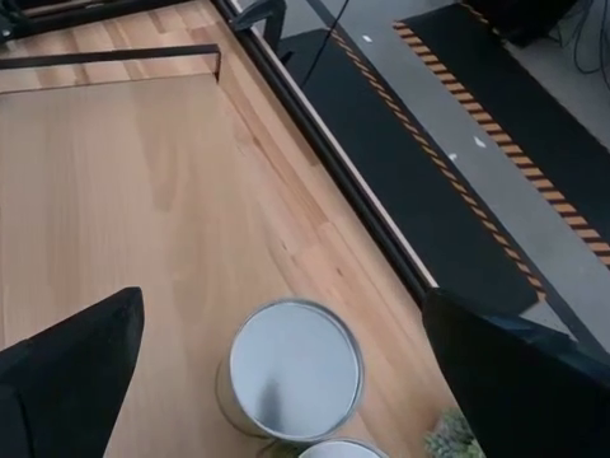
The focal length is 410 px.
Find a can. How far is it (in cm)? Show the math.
Position in the image: (289, 383)
Edges: (226, 358), (362, 381)
Size in the image = √((362 - 226)² + (381 - 358)²) = 138 px
Physical size ≈ 6.9 cm
Depth = focal length · physical size / size in the image = 410 · 6.9 / 138 = 20.5 cm
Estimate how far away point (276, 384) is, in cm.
19.8
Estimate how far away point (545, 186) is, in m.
1.710
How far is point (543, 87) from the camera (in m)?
1.983
